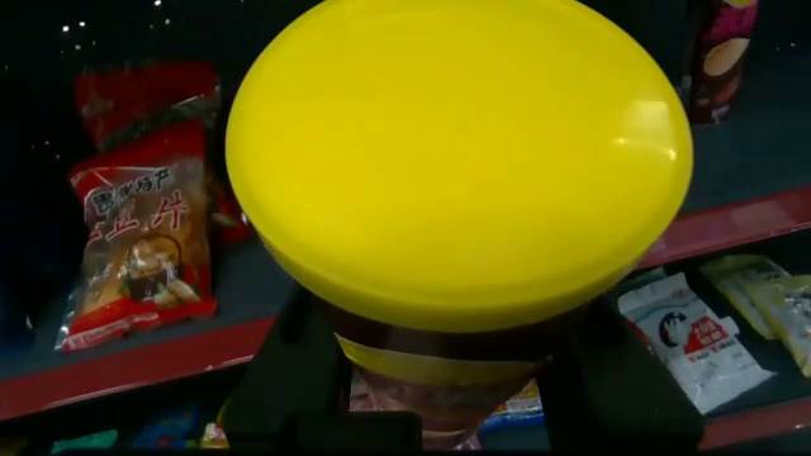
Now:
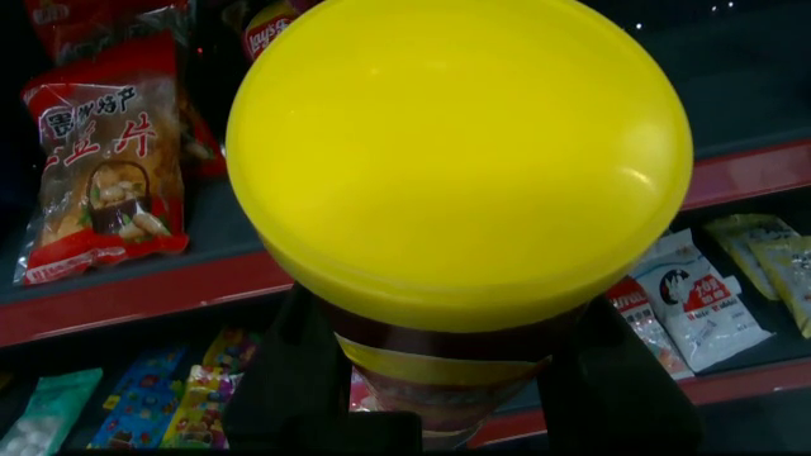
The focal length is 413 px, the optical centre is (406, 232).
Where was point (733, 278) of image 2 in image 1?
[729, 318]
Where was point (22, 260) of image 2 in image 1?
[64, 327]
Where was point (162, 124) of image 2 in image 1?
[192, 199]
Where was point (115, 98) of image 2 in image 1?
[152, 178]
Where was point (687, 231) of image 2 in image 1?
[681, 274]
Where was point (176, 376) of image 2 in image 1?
[191, 436]
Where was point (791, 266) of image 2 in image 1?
[784, 305]
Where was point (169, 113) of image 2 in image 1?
[198, 189]
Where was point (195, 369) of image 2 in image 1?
[210, 427]
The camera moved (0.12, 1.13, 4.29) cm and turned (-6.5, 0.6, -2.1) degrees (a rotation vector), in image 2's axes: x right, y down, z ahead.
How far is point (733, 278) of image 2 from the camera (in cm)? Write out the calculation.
Same point in image 1: (729, 318)
Lens distortion: small
Without the rotation = (729, 318) rotated by (6.5, -0.6, 2.1) degrees = (714, 281)
Parallax in x = 714 - 733 = -19 px
Pixels from centre = 714 - 406 = 308 px
Depth = (focal length * move right - pixels from centre * move ahead) / parallax = (413 * 0.12 - 308 * 4.29) / (-19) = (49.56 - 1321.32) / (-19) = -1271.76 / (-19) = 66.9 cm
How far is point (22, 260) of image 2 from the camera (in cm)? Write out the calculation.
Same point in image 1: (64, 327)
Lens distortion: too large to triangulate
Estimated depth: about 38.7 cm
